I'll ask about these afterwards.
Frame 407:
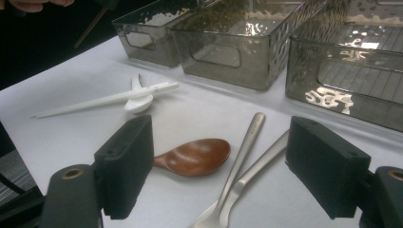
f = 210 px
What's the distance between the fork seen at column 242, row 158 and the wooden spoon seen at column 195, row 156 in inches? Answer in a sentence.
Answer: I'd say 1.8 inches.
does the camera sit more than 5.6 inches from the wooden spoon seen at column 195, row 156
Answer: Yes
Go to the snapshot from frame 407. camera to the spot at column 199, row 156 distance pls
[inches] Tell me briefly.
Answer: About 7.7 inches.
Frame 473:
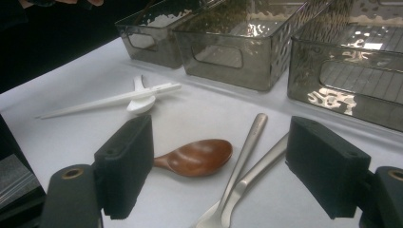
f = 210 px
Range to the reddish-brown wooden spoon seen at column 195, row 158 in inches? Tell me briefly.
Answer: Roughly 7.7 inches from the viewpoint.
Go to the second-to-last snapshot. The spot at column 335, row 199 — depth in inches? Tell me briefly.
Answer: About 2.7 inches.
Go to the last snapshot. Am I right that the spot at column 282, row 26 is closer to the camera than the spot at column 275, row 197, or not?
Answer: No
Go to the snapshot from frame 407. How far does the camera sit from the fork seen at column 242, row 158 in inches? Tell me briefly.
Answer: About 7.9 inches.
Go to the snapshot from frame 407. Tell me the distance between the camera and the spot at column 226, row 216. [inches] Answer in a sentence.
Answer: That's 6.5 inches.
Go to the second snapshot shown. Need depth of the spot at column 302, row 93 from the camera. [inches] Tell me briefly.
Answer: Maybe 9.4 inches.
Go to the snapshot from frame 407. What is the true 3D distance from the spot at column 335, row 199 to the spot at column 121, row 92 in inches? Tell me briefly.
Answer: Around 13.2 inches.
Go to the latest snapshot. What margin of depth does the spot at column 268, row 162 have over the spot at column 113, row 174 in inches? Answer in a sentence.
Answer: That's about 5.0 inches.
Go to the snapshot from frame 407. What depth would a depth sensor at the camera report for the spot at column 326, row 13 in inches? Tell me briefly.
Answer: About 10.7 inches.
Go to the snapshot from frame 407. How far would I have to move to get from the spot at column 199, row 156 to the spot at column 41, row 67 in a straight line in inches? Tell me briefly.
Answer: About 23.7 inches, straight-line.
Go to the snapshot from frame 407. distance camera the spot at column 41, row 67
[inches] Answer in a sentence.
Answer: That's 22.3 inches.
